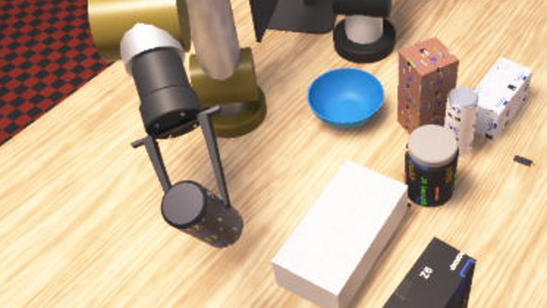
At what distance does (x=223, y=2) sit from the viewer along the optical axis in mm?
1070

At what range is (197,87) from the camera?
118.6cm

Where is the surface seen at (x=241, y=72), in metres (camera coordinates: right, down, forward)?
(-0.055, -0.144, 1.180)

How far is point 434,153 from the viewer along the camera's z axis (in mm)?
1025

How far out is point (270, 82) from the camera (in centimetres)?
134.9

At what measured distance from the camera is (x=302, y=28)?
1.43m

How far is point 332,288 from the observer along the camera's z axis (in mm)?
962

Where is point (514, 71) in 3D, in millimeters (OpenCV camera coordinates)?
(448, -154, 1188)

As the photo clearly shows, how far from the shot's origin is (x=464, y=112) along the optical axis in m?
1.07

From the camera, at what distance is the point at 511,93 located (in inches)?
45.41

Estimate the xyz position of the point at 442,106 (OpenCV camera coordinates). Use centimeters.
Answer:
(29.7, -8.4, 114.4)

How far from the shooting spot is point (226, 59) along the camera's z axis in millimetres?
1150
